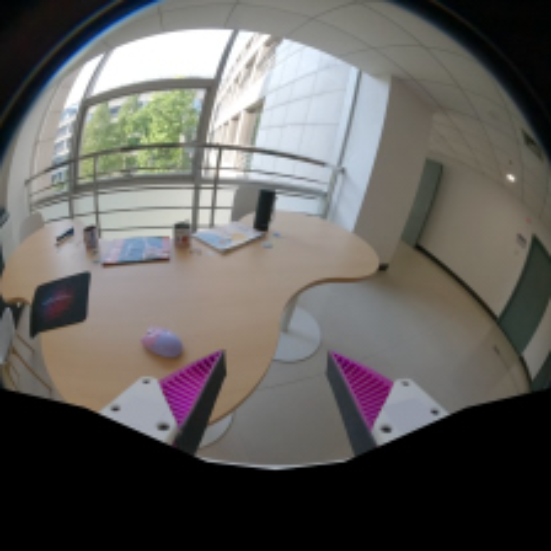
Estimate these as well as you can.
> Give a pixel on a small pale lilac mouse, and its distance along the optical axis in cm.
column 163, row 343, 39 centimeters
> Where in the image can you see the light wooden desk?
column 222, row 291
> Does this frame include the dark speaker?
yep
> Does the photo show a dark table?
nope
